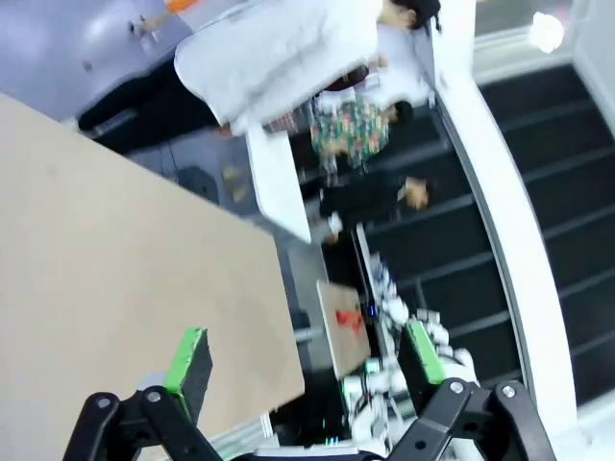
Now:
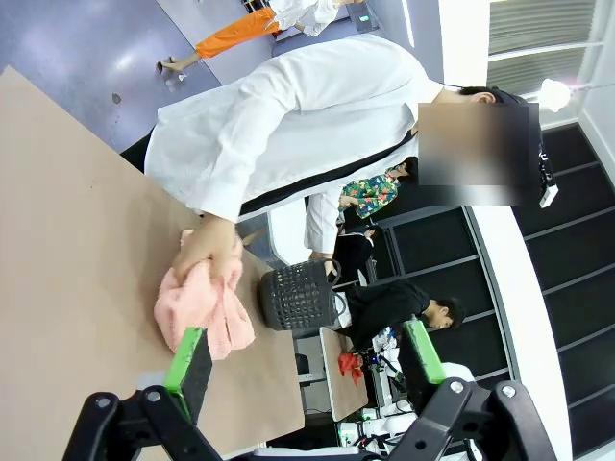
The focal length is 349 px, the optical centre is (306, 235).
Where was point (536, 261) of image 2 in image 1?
[536, 203]
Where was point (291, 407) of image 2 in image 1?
[291, 372]
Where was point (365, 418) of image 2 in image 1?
[368, 372]
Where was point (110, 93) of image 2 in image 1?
[81, 63]
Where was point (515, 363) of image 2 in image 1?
[516, 307]
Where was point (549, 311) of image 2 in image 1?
[549, 257]
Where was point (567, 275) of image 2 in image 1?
[565, 218]
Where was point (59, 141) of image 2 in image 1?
[12, 134]
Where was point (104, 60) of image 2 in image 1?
[74, 31]
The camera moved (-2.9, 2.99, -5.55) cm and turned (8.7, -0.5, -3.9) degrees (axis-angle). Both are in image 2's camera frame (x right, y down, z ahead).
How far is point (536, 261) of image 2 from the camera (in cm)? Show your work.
Match in image 1: (536, 203)
Lens distortion: too large to triangulate
Depth by eye ≈ 392.5 cm
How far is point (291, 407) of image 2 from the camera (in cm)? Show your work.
Match in image 1: (291, 372)
Lens distortion: too large to triangulate
Depth by eye ≈ 108.5 cm
